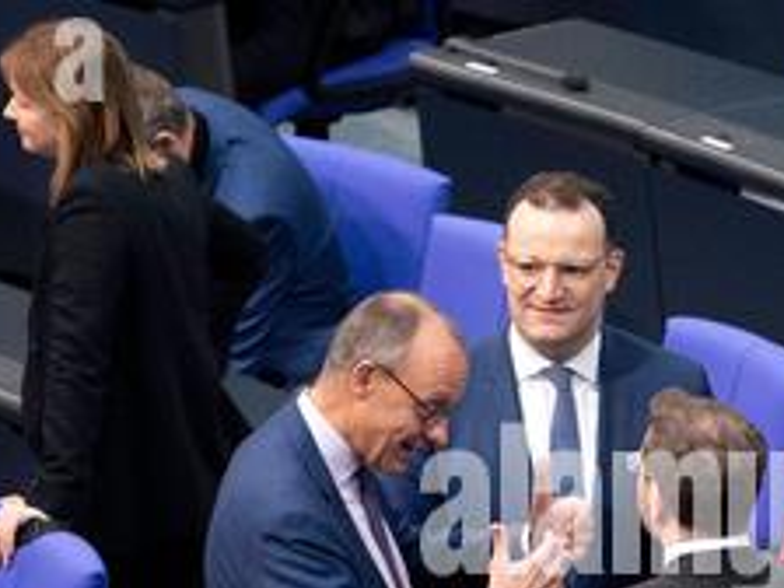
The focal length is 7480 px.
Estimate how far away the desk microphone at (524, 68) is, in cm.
1574.6
